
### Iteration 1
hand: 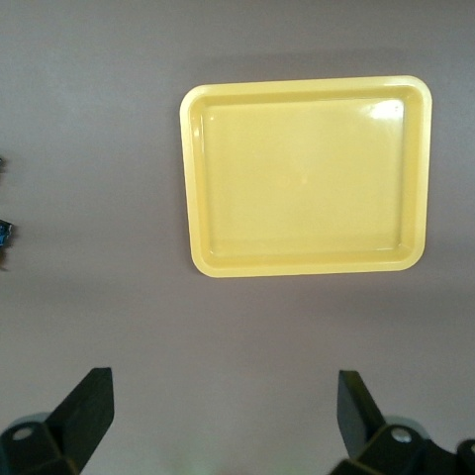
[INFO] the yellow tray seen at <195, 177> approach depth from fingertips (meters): 0.379
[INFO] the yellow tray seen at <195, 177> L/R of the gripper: left

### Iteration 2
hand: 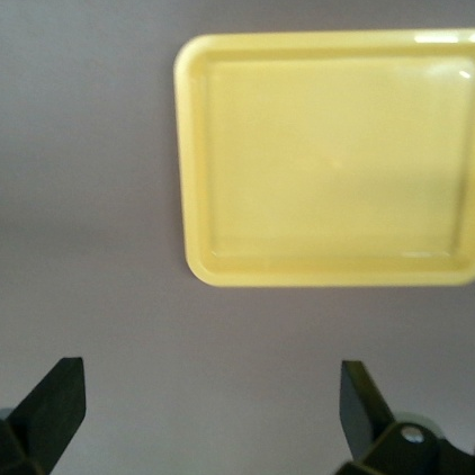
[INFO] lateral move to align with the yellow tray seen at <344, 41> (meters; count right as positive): +0.109
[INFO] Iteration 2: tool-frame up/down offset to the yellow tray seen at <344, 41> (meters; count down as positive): -0.193

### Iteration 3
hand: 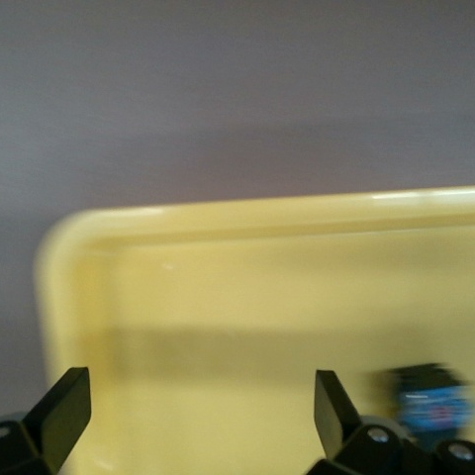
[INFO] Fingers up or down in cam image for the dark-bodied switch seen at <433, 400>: down

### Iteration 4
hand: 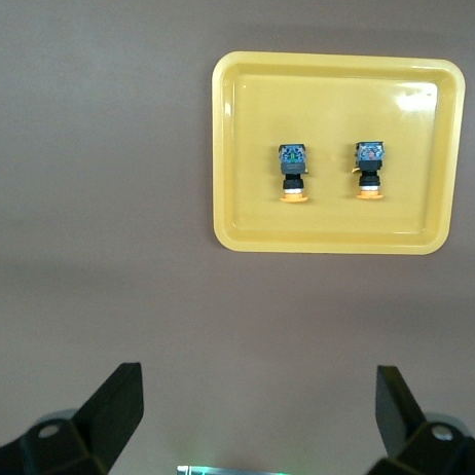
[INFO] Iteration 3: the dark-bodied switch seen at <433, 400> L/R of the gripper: right
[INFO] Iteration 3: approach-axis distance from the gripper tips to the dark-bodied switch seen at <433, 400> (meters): 0.040
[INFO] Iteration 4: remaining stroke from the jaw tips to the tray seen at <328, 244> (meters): 0.407
